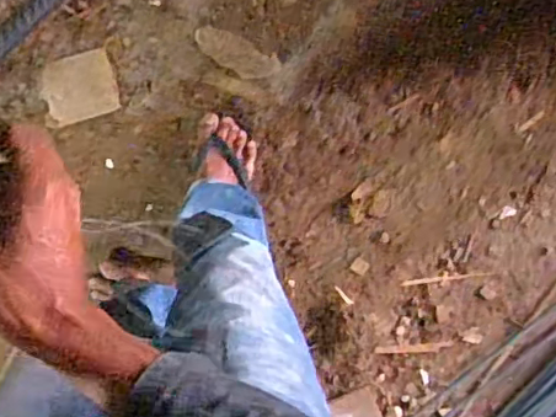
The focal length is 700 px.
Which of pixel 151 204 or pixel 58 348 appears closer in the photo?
pixel 58 348

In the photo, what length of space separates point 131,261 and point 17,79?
38.6 cm

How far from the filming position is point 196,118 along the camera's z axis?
4.114 feet

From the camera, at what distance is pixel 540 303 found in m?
1.274

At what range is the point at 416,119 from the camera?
1.256m

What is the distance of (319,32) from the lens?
1.232 metres

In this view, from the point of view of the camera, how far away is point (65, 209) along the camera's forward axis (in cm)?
43.4

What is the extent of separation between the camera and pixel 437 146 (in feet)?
4.147

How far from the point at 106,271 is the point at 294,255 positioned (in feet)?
1.099

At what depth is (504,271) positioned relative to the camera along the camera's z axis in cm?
127.9

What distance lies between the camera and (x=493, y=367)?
1.308 m

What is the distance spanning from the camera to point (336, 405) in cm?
130.2

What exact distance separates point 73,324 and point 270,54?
901 millimetres

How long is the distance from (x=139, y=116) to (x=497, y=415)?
0.851 m

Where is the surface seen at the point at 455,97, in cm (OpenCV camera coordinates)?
(32.5, -20.3, 125.4)

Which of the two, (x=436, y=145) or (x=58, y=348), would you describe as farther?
(x=436, y=145)

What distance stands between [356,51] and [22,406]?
32.44 inches

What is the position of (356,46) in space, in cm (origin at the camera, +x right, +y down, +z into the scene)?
(14.1, -29.4, 123.4)

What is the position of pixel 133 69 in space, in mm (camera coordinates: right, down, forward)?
(-261, -252, 1247)

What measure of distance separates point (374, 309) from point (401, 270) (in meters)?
0.087
